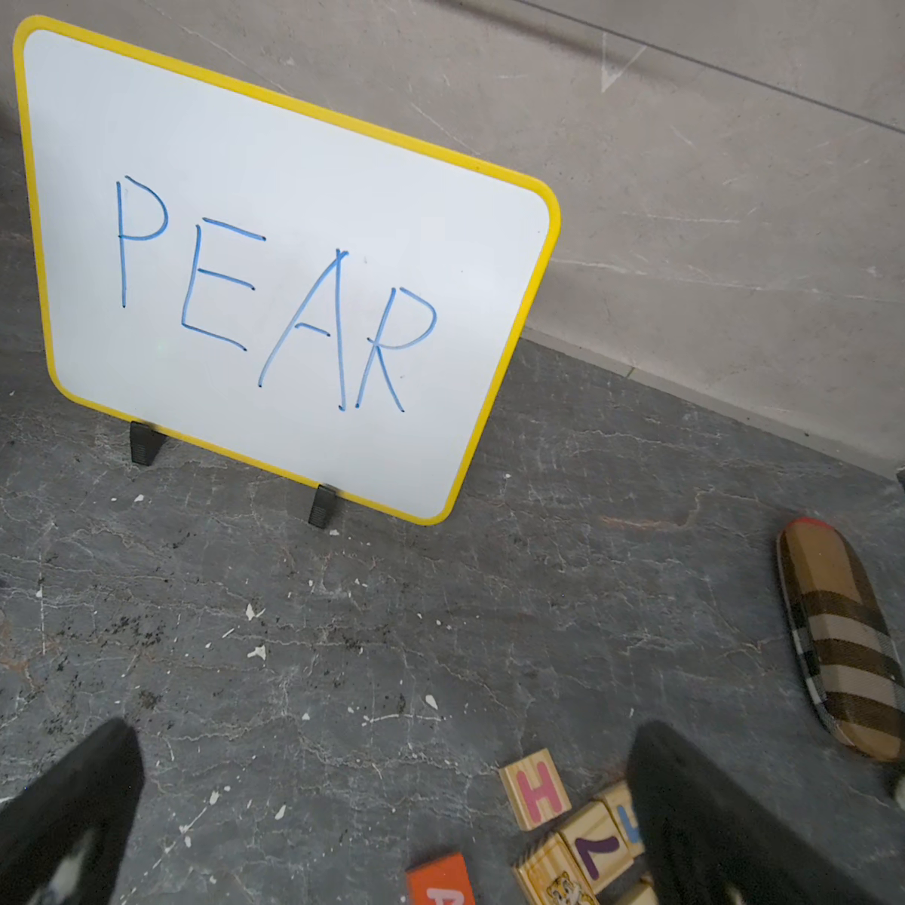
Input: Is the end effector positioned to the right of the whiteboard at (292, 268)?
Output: yep
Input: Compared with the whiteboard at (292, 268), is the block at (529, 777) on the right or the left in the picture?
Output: right
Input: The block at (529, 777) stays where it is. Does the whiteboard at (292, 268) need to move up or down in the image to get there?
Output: down
